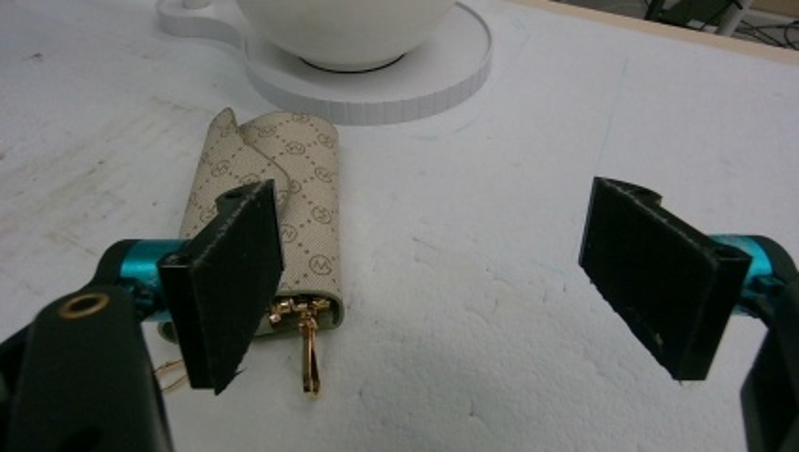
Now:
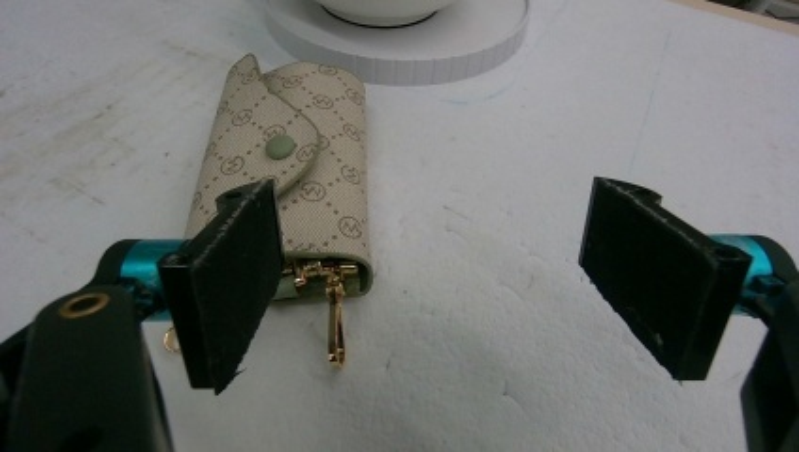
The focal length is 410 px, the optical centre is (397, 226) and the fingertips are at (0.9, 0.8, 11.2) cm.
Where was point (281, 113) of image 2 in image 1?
[255, 163]
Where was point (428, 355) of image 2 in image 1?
[398, 381]
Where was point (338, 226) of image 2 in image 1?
[308, 265]
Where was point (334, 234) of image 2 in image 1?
[305, 272]
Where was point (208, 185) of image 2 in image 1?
[189, 233]
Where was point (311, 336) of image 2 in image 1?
[289, 369]
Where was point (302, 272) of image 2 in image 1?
[276, 309]
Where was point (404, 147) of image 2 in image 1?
[376, 184]
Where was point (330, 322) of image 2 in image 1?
[304, 355]
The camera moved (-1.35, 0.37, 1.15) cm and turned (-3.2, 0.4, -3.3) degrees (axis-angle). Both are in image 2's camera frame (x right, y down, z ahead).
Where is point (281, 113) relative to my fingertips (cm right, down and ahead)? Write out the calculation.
Match in image 1: (255, 163)
Lens distortion: small
With the camera's turn undone = (255, 163) rotated by (3.2, -0.4, 3.3) degrees = (255, 131)
Parallax in x = 255 − 281 = -26 px
Pixels from centre = 255 − 397 = -142 px
Depth = (focal length × move right − pixels from centre × move ahead) ÷ parallax = (410 × (-1.35) − (-142) × 1.15) ÷ (-26) = (-553.5 − (-163.3)) ÷ (-26) = -390.2 ÷ (-26) = 15.0 cm
Right of the camera = (x − centre x) × depth ÷ focal length = (281 − 397) × 15.0 ÷ 410 = -4.2 cm
Down from the camera = (y − centre y) × depth ÷ focal length = (113 − 226) × 15.0 ÷ 410 = -4.1 cm
From the fingertips = (right, down, depth) − fingertips = (-4.2, -4.1, 15.0) − (0.9, 0.8, 11.2) = (-5.1, -4.9, 3.8) cm
If I closed now, would that point be between the fingertips? no
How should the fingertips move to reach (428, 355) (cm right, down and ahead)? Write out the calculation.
Match in image 1: (398, 381)
Lens distortion: small
With the camera's turn undone = (398, 381) rotated by (3.2, -0.4, 3.3) degrees = (387, 355)
Parallax in x = 387 − 428 = -41 px
Pixels from centre = 387 − 397 = -10 px
Depth = (focal length × move right − pixels from centre × move ahead) ÷ parallax = (410 × (-1.35) − (-10) × 1.15) ÷ (-41) = (-553.5 − (-11.5)) ÷ (-41) = -542 ÷ (-41) = 13.2 cm
Right of the camera = (x − centre x) × depth ÷ focal length = (428 − 397) × 13.2 ÷ 410 = 1.0 cm
Down from the camera = (y − centre y) × depth ÷ focal length = (355 − 226) × 13.2 ÷ 410 = 4.2 cm
From the fingertips = (right, down, depth) − fingertips = (1.0, 4.2, 13.2) − (0.9, 0.8, 11.2) = (0.1, 3.4, 2.0) cm
If I closed now, would that point be between the fingertips? no
